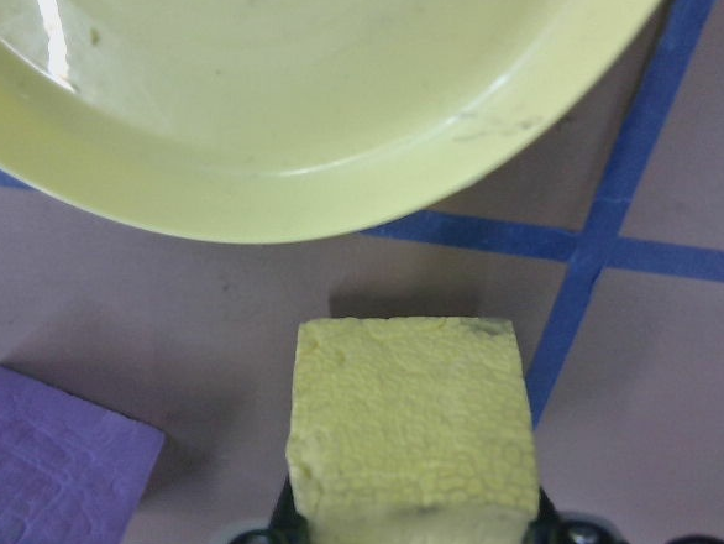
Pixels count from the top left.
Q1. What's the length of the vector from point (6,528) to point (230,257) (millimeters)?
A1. 98

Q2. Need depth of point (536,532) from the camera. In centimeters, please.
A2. 11.4

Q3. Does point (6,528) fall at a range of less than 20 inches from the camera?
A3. yes

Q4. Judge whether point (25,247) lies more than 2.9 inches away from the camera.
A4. yes

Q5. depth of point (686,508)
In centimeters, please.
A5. 22.0

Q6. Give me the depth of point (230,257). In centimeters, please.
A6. 16.8

